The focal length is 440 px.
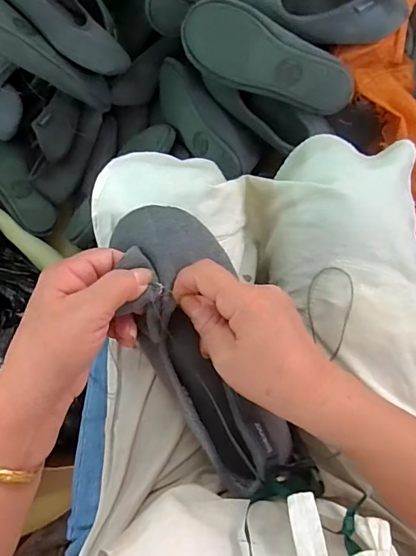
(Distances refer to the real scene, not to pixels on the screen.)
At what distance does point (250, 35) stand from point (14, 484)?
1.842 feet

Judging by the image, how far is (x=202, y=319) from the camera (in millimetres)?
321

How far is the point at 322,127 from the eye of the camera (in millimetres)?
623

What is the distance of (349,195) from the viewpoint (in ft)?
1.20

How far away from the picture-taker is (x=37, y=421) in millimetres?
281

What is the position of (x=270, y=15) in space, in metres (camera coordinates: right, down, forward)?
(0.086, -0.362, 0.614)

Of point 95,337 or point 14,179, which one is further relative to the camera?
point 14,179

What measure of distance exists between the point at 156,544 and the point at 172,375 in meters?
0.12

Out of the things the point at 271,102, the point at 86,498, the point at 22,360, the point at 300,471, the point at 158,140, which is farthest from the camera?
the point at 158,140

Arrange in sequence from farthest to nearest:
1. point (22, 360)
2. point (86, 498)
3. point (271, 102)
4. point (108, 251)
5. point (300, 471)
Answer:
point (271, 102), point (86, 498), point (300, 471), point (108, 251), point (22, 360)

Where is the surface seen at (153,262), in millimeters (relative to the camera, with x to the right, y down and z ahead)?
(-40, -11, 325)

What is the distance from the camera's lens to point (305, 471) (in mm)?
364

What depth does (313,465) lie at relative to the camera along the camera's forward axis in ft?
1.21

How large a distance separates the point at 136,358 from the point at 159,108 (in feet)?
1.73

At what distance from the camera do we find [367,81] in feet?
1.94

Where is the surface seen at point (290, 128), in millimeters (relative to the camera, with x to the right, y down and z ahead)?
(117, -213, 633)

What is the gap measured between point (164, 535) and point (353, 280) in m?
0.23

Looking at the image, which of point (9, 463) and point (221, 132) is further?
point (221, 132)

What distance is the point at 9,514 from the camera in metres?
0.28

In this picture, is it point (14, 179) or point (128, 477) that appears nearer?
point (128, 477)

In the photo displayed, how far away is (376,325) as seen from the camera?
0.35 meters

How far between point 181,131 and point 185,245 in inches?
17.22

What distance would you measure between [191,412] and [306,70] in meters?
0.47
